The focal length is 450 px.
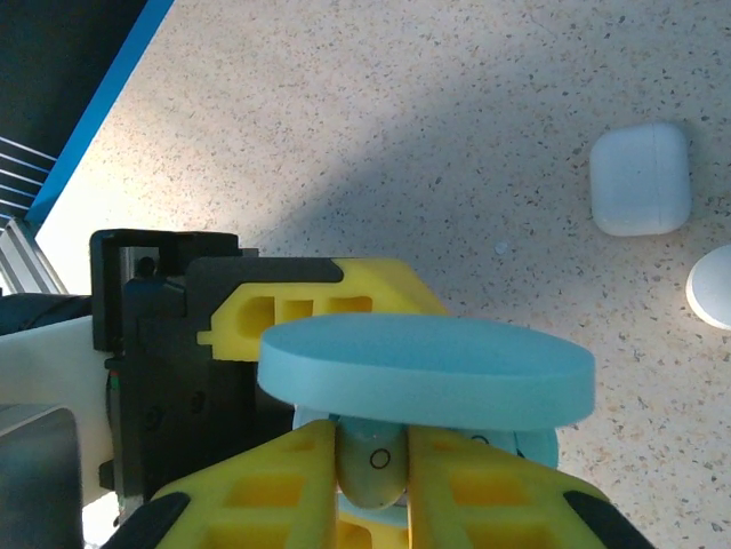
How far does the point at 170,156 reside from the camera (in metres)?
0.436

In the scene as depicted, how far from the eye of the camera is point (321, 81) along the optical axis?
36.4 centimetres

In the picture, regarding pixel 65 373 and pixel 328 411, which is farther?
pixel 65 373

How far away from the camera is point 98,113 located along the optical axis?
52.4 cm

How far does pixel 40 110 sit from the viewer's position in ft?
1.689

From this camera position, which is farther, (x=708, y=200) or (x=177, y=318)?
(x=708, y=200)

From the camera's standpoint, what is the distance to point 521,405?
63 mm

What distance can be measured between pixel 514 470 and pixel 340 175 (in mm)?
293

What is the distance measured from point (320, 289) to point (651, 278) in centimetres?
20.6

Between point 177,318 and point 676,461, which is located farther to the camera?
point 676,461

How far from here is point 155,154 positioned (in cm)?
44.7

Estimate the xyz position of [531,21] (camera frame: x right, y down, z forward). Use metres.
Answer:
(0.108, -0.169, 0.291)

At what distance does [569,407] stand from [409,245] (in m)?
0.240

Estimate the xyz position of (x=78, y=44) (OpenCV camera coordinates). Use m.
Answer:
(-0.329, -0.268, 0.504)

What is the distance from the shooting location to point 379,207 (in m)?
0.317

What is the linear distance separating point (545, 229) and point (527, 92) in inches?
3.63

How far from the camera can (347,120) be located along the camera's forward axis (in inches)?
13.56
